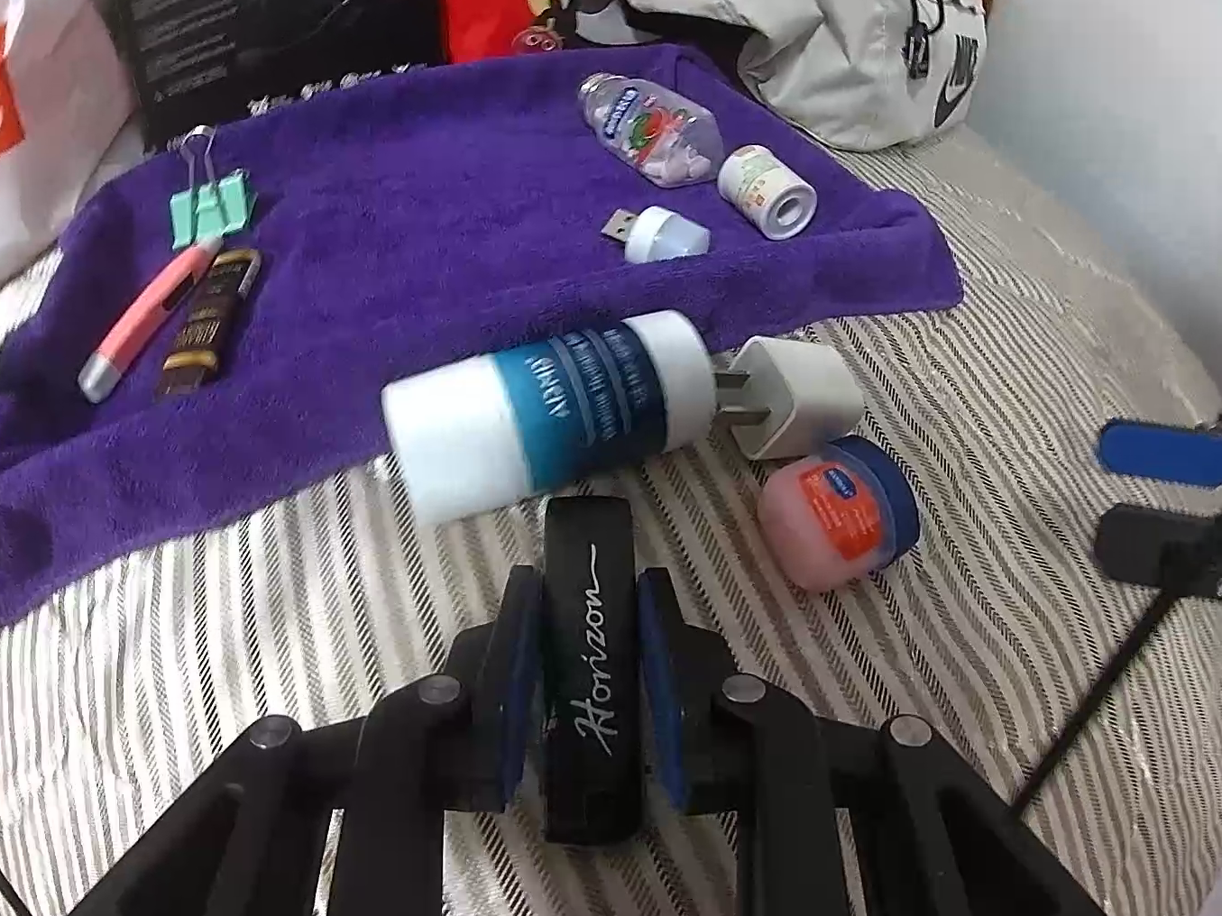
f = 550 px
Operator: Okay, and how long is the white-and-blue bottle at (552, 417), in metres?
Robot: 0.075 m
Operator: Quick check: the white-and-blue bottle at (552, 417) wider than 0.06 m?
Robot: No
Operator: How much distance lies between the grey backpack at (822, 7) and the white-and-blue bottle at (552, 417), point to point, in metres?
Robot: 0.290 m
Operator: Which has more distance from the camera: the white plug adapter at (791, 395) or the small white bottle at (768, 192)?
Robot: The small white bottle
